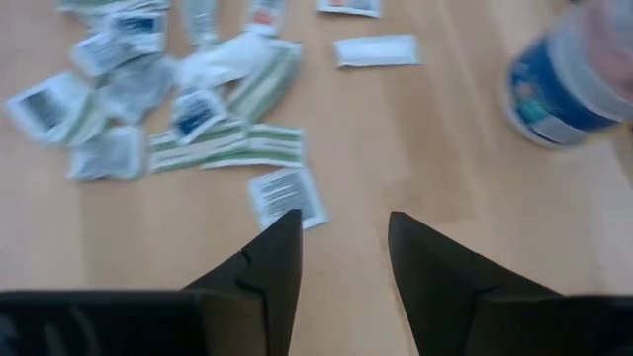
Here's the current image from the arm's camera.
Operator: Of the two ends of the x-interval covering the orange-printed packet @ (x=264, y=20) and the white packet @ (x=390, y=49), which, right or left, is set by the white packet @ (x=390, y=49)?
a: right b: left
Robot: a: right
Operator: Which side of the orange-printed packet @ (x=264, y=20), right or left in the camera view, faces away from the white packet @ (x=390, y=49)?
a: right b: left
Robot: b: left
